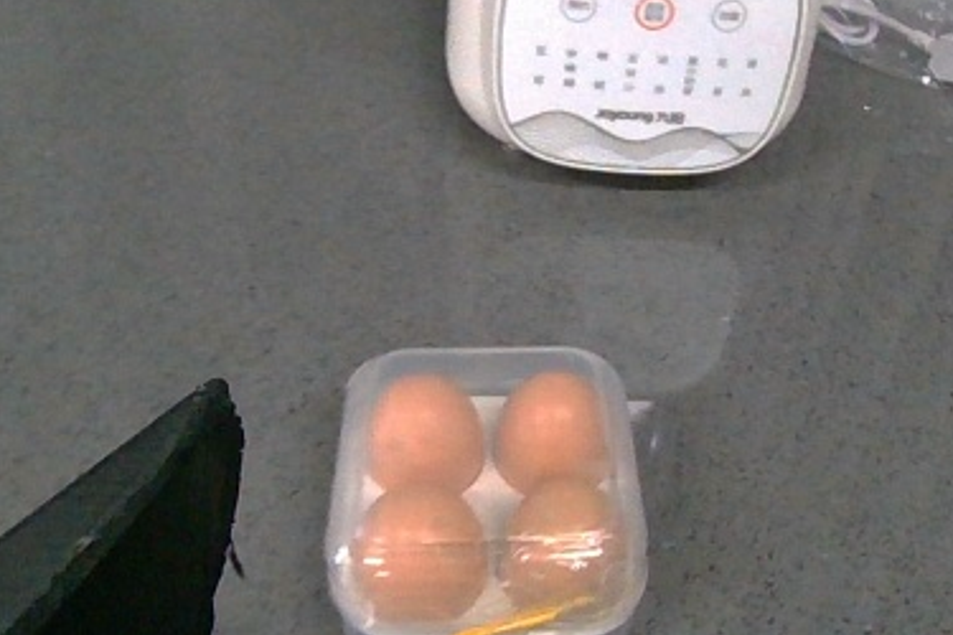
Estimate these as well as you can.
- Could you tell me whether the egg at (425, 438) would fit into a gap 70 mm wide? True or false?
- true
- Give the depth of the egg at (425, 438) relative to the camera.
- ~34.8 cm
